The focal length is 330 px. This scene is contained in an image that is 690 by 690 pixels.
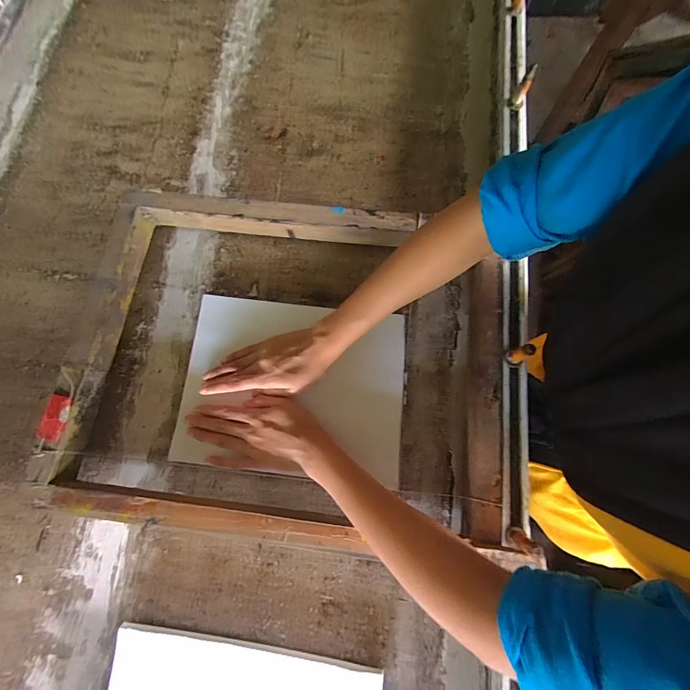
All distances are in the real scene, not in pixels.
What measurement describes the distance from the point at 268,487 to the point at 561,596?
0.974ft

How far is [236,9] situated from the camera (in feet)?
2.000

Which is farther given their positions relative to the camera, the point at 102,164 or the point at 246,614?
the point at 102,164

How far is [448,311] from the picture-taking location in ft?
1.461

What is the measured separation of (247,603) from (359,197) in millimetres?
535

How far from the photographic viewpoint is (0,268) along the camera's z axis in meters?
0.486

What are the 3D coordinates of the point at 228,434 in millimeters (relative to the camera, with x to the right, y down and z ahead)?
(-137, 106, 391)

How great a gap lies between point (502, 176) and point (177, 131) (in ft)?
1.705

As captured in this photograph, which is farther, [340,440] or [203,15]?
[203,15]

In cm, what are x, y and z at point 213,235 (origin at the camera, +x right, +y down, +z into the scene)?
(-19.1, -15.9, 48.8)

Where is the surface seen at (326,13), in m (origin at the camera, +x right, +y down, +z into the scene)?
(-0.032, -0.589, 0.600)

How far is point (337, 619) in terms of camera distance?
35.6 centimetres

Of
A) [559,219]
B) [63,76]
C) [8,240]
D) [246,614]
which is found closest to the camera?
[559,219]

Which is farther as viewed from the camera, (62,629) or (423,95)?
(423,95)

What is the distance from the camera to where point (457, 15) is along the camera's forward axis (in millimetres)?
591

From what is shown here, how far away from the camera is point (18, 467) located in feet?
1.354

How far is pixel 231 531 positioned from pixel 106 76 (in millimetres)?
741

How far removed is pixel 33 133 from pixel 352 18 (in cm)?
57.3

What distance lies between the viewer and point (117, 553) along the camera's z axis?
0.384m

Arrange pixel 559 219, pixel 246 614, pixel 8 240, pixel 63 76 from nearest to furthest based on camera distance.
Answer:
pixel 559 219
pixel 246 614
pixel 8 240
pixel 63 76

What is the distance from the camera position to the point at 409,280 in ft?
1.131

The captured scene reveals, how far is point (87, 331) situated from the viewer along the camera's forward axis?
1.333 ft

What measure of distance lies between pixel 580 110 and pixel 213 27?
136.5 centimetres
